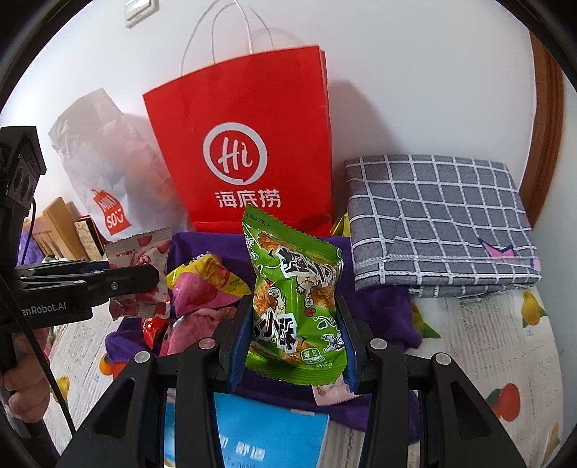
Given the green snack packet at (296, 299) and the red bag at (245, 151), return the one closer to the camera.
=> green snack packet
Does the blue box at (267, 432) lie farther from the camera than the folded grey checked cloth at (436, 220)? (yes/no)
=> No.
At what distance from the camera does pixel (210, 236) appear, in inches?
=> 13.0
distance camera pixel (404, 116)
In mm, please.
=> 287
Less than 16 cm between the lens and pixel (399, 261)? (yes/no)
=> No.
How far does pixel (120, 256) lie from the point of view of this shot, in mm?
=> 140
